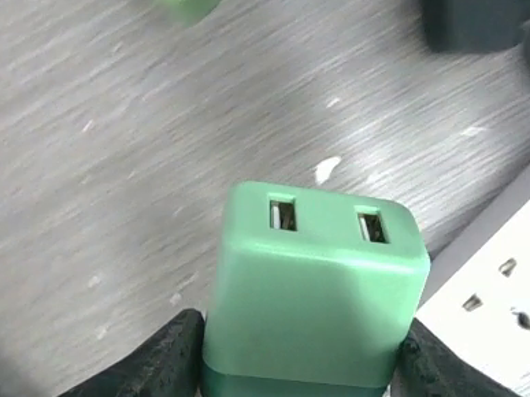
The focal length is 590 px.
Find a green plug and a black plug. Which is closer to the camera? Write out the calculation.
Green plug: at (322, 269), depth ≈ 10.6 cm
Black plug: at (475, 11), depth ≈ 20.2 cm
Compare the depths: 10.6 < 20.2
Closer: green plug
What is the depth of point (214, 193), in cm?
24.3
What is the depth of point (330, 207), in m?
0.119
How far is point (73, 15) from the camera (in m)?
0.229
